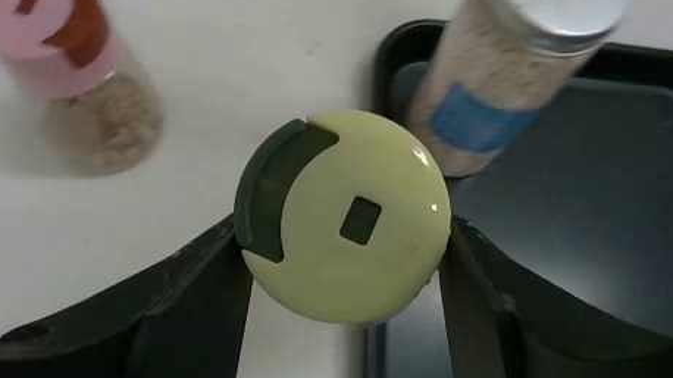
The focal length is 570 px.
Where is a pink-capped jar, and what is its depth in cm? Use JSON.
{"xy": [59, 61], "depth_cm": 22.2}
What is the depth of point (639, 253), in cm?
34.3
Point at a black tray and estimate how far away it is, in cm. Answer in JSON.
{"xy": [638, 244], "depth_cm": 34.5}
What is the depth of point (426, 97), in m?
0.299
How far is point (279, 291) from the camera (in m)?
0.123
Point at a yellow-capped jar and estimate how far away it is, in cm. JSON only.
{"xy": [343, 218], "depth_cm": 12.4}
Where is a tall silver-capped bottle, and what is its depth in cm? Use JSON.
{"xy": [522, 38], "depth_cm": 21.4}
